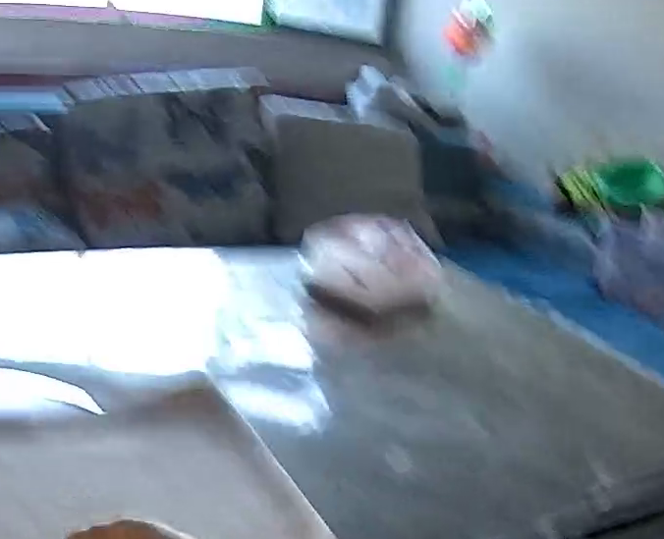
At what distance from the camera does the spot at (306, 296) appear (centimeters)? 67 cm
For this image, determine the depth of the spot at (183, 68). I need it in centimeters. 283 cm
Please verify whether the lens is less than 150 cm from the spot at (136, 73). No
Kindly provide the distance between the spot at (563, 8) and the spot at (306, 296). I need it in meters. 2.42 m
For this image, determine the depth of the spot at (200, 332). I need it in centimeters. 54 cm
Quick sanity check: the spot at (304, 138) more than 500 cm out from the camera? No
